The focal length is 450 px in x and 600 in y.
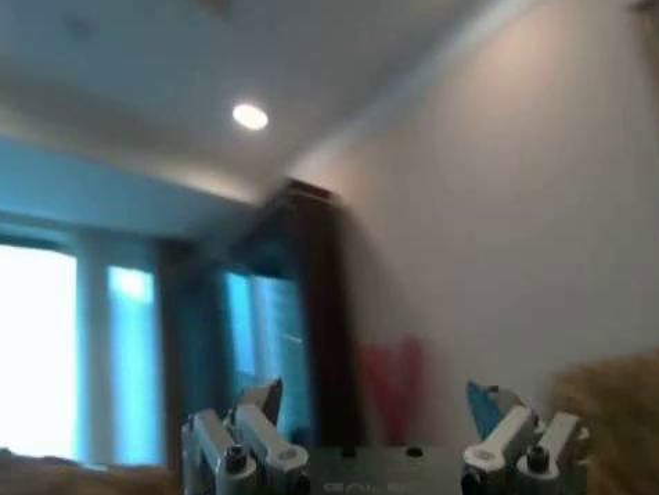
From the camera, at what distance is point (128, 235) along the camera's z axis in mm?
3881

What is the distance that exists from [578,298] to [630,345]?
0.816 ft

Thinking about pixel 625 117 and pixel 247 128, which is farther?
pixel 247 128

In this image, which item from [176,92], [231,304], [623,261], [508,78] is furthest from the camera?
[231,304]

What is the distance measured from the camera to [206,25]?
2338 mm

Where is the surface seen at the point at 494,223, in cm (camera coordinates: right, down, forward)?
(84.8, -9.0, 227.4)

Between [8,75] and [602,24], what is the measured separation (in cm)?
293.8

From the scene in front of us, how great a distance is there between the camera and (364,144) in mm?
2950

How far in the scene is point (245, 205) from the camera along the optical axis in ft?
11.327

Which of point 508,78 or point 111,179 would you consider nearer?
point 508,78

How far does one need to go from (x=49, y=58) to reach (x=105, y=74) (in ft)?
0.855

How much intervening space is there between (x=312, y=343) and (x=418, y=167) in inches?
38.92

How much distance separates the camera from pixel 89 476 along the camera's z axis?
4.921 feet

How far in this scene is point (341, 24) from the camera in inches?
98.22

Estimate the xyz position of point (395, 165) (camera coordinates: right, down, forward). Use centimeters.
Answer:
(40.6, -37.6, 275.9)

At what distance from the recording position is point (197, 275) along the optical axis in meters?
3.567

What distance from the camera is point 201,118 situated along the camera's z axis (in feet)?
9.648

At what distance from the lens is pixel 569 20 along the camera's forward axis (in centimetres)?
208.6

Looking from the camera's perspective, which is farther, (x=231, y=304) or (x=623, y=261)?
(x=231, y=304)

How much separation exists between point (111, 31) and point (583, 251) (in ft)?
7.803

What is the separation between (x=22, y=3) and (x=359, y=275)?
200.6cm

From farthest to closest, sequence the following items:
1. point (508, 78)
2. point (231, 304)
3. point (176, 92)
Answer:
point (231, 304), point (176, 92), point (508, 78)

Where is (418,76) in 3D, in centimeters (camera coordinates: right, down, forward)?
(53.9, -76.8, 269.2)
